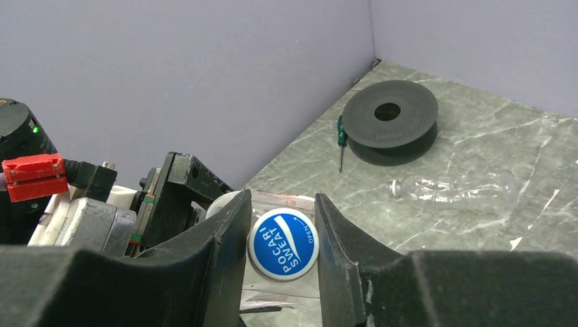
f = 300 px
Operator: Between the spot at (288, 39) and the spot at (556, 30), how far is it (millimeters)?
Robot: About 487 millimetres.
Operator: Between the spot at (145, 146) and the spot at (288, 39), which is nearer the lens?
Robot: Going with the spot at (145, 146).
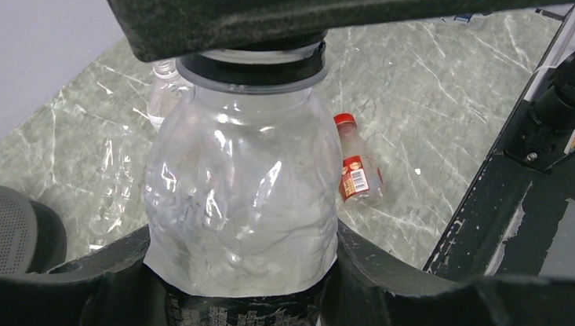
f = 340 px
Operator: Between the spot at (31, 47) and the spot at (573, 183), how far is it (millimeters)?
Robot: About 889 millimetres.
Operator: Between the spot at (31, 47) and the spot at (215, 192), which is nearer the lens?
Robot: Going with the spot at (215, 192).
